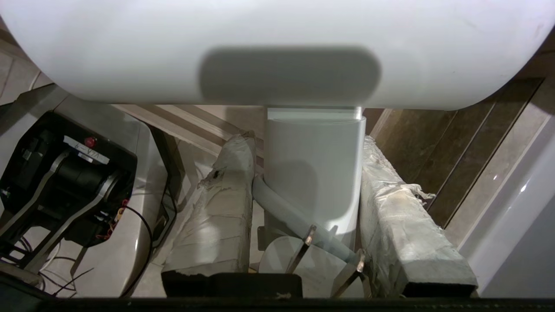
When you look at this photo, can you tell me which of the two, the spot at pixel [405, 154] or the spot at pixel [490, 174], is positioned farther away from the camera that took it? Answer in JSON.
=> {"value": "spot at pixel [405, 154]"}
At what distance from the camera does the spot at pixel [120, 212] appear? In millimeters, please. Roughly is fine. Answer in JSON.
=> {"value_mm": 796}
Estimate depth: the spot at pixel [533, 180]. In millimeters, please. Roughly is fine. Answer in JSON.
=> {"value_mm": 432}
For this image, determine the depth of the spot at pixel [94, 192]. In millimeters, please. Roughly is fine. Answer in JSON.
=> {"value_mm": 770}
